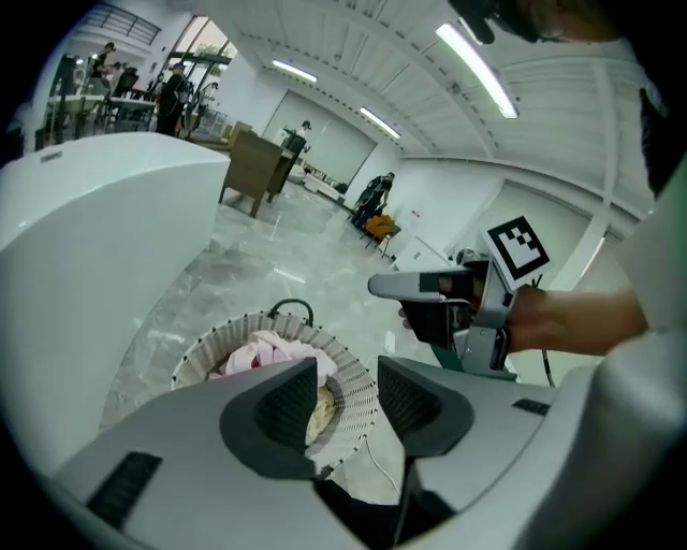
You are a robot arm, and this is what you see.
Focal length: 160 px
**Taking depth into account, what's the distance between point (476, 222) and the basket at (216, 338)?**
Around 3.496 m.

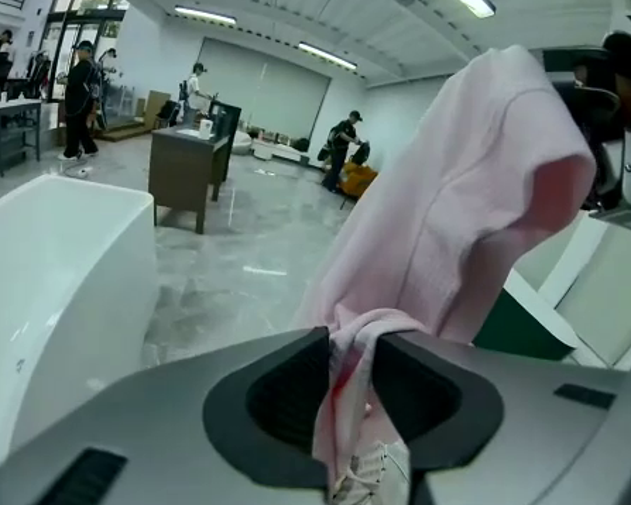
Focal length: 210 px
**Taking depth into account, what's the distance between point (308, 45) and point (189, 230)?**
Around 3.790 m.

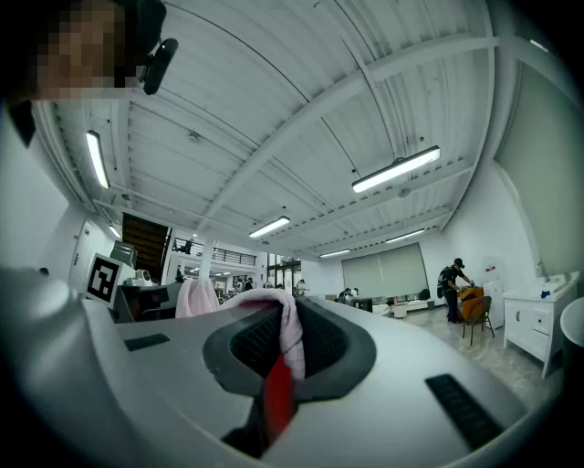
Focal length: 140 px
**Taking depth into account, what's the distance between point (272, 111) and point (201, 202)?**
Around 2.250 m.

